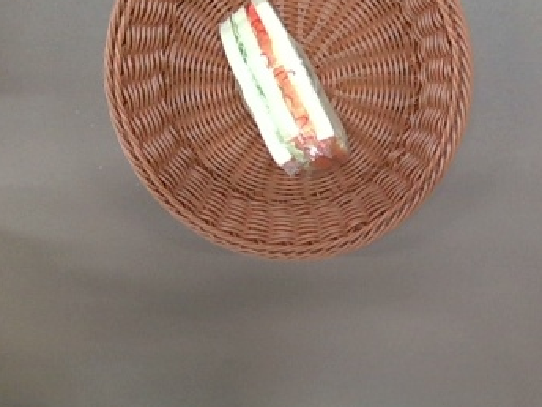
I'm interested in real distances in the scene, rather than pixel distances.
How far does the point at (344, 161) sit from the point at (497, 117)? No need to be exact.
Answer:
0.14 m
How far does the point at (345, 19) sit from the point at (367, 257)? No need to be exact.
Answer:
0.22 m
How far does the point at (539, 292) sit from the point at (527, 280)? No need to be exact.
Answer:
0.02 m
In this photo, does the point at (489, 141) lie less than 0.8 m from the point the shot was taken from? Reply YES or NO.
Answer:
YES
